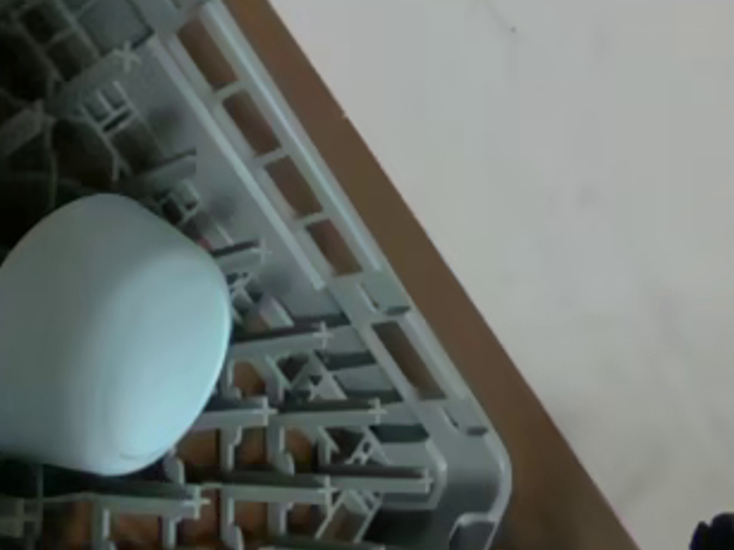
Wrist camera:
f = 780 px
<question>In this picture, how far from the camera is the point at (249, 92)? A rough figure will do. Write numbers in words.</question>
<answer>thirty-eight centimetres</answer>
<question>Looking at this photo, what's the depth of the point at (491, 493)? A rough figure will do. Write numbers in words.</question>
<answer>forty-seven centimetres</answer>
<question>For this image, is the point at (266, 302) less than 70 centimetres away from the camera?</question>
<answer>yes</answer>
